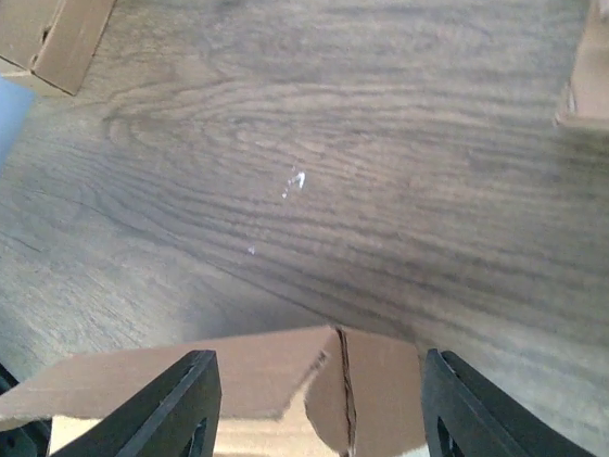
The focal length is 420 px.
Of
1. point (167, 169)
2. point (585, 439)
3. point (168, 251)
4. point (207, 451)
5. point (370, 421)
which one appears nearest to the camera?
point (207, 451)

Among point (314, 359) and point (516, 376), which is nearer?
point (314, 359)

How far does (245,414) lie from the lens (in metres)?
0.127

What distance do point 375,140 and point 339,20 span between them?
0.390 ft

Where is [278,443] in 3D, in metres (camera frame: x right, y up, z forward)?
(-0.010, -0.081, 0.159)

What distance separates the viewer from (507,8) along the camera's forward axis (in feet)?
0.854

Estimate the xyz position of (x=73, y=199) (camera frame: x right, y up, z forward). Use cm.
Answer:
(-25.4, 3.2, 46.8)

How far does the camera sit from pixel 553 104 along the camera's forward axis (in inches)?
9.08

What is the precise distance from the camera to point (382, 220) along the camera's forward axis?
0.266 m

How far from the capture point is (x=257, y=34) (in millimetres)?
381

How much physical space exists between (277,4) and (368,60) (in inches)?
5.05

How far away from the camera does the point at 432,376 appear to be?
0.091 m

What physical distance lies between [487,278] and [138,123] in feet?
1.224

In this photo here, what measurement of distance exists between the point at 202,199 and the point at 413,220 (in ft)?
0.605

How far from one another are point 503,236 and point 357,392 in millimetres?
124

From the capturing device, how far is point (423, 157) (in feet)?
0.863

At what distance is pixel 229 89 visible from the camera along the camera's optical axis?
379 millimetres

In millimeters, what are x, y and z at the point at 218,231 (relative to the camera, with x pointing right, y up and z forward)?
(-68, -3, 338)

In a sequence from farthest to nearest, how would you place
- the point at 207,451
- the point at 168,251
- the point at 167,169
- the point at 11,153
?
the point at 11,153 > the point at 167,169 > the point at 168,251 > the point at 207,451

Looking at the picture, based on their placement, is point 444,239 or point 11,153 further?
point 11,153

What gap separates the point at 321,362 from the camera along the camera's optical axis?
0.148 m

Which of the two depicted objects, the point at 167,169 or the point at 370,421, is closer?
the point at 370,421

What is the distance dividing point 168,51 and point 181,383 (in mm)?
448
